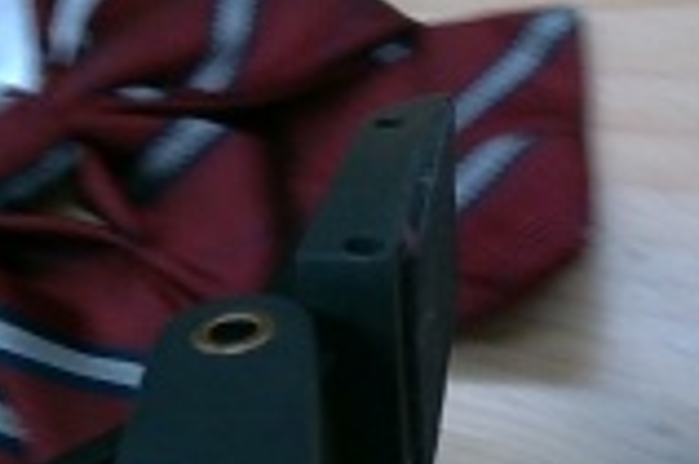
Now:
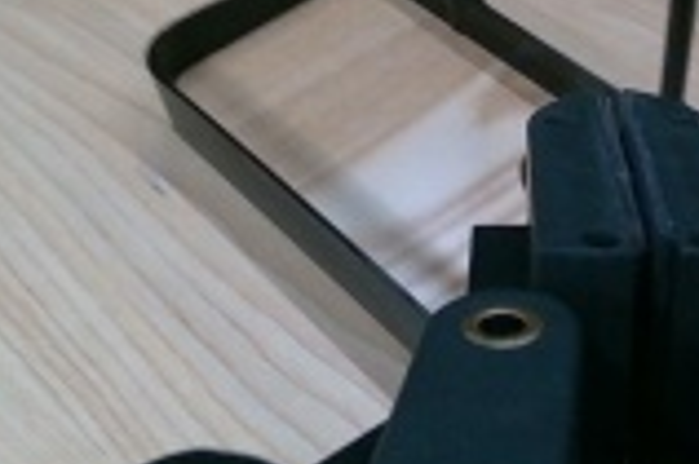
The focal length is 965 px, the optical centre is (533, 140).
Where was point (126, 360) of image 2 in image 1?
out of view
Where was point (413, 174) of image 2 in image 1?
out of view
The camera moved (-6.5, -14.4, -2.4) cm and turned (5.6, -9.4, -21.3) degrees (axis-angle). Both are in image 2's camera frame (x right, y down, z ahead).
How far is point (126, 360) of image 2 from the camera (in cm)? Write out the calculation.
Match in image 1: out of view, so can't triangulate
Depth ≈ 26.8 cm
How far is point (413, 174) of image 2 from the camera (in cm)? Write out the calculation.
Match in image 1: out of view, so can't triangulate
Depth ≈ 30.3 cm
